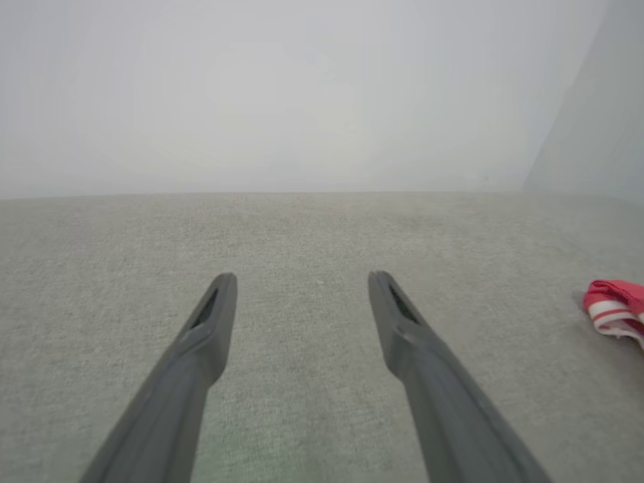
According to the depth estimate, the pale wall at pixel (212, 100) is 45.4 cm from the camera.
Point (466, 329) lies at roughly 21.2 cm from the camera.
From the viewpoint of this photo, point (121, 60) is 39.4 cm away.
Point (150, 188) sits 49.3 cm from the camera.
